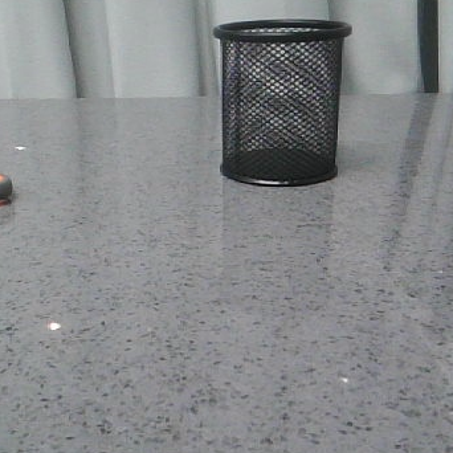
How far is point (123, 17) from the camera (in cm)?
67.2
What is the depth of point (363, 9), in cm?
71.7
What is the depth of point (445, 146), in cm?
73.7
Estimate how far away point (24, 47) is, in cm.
68.0
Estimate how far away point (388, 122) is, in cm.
75.2
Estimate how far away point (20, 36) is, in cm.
67.6
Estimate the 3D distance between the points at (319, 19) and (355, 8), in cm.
7.2
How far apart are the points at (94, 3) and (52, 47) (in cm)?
7.4
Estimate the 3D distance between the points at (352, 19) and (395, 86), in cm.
8.9
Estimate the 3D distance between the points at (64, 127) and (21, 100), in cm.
5.3
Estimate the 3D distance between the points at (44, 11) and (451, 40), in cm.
43.0
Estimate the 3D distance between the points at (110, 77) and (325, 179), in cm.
38.6
